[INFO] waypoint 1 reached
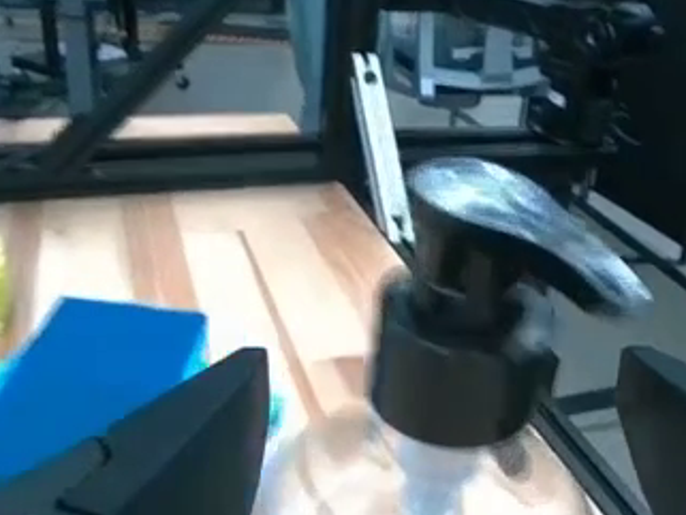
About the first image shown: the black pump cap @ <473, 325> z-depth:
10.4 cm.
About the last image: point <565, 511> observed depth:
12.6 cm.
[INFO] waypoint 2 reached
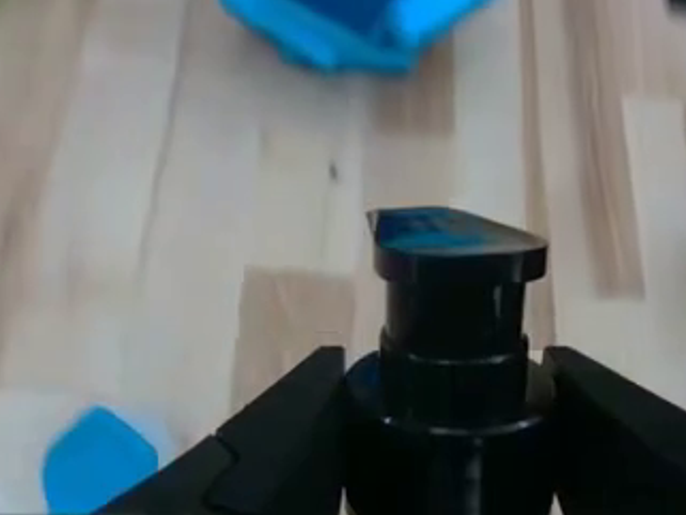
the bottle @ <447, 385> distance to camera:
8.4 cm.
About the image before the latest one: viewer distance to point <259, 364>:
10.1 cm.
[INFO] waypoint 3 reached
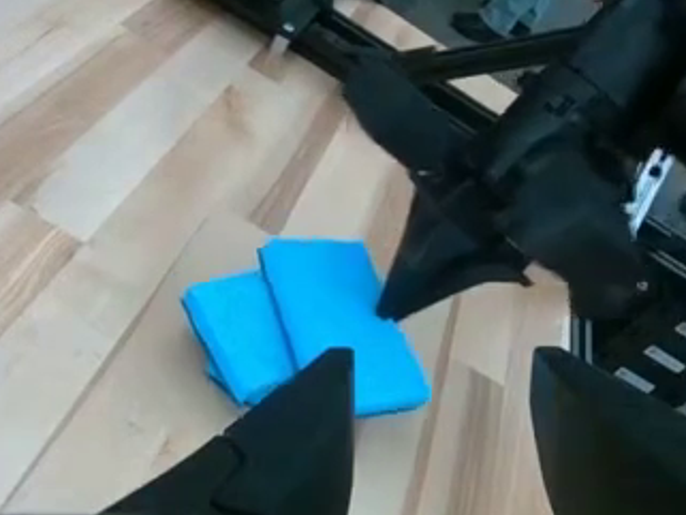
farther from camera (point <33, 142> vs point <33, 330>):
Point <33, 142>.
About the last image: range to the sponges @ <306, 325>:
34.2 cm.
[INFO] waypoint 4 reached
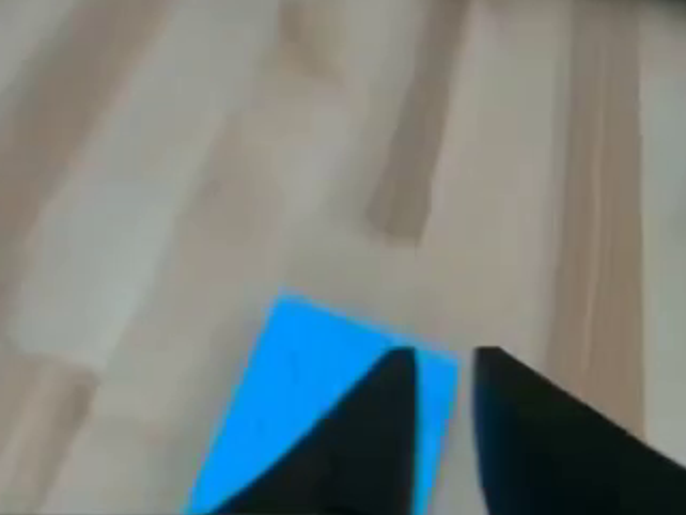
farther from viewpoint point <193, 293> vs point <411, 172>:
Point <411, 172>.
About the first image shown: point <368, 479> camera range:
12.3 cm.
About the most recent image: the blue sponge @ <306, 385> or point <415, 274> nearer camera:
The blue sponge @ <306, 385>.
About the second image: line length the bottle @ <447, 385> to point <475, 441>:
0.7 cm.
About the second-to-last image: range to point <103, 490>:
29.6 cm.
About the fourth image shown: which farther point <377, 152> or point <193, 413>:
Point <377, 152>.
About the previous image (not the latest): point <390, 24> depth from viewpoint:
71.8 cm.
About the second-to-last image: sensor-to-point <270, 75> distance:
56.0 cm.
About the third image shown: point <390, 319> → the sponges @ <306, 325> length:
5.2 cm.
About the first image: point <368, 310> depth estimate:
41.5 cm.
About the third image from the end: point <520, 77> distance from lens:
34.0 cm.
